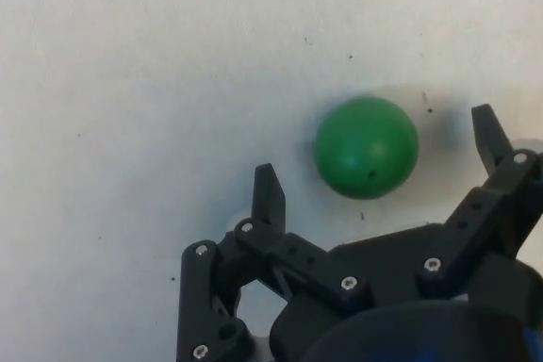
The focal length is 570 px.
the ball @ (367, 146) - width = 4 centimetres
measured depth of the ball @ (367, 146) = 22 centimetres
